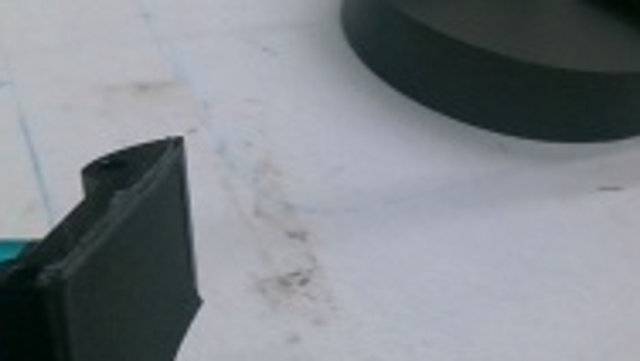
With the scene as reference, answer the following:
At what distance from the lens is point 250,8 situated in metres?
0.312

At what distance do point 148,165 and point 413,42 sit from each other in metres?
0.180

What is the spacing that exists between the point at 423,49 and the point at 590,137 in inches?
2.67

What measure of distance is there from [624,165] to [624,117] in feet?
0.058

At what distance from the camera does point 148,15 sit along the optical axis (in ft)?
0.983

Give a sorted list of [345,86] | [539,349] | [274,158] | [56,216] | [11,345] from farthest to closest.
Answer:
[345,86]
[274,158]
[56,216]
[539,349]
[11,345]

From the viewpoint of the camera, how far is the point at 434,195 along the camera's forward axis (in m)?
0.230

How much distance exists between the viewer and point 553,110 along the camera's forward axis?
24.9cm

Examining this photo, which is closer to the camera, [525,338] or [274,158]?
[525,338]

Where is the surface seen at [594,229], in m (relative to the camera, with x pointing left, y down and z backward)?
(-0.086, 0.015, -0.224)

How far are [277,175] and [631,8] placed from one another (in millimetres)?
217

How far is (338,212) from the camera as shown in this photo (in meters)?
0.222

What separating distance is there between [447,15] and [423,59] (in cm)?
7.3

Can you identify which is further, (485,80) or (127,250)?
(485,80)

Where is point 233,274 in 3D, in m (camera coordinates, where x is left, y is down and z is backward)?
(0.023, 0.025, -0.200)

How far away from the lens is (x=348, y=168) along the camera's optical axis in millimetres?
238

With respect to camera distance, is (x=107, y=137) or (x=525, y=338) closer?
(x=525, y=338)

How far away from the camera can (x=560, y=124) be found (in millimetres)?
253

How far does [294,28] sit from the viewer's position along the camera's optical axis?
30.3 cm

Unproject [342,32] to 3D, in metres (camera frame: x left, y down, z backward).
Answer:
(-0.010, -0.061, -0.303)

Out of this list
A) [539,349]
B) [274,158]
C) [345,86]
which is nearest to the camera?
[539,349]

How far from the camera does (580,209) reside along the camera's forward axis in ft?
0.759

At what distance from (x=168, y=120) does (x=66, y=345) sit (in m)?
0.182
